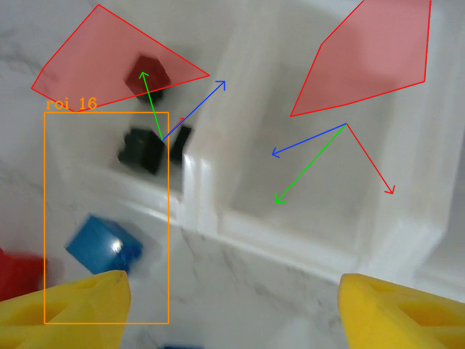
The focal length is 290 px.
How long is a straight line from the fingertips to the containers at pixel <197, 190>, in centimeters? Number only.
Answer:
9.4
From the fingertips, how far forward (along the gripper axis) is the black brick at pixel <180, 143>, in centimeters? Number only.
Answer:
15.0
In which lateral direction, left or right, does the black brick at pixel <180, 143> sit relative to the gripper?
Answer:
left
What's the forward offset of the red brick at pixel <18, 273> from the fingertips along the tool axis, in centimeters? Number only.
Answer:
9.6
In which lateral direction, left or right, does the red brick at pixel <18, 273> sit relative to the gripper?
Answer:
left
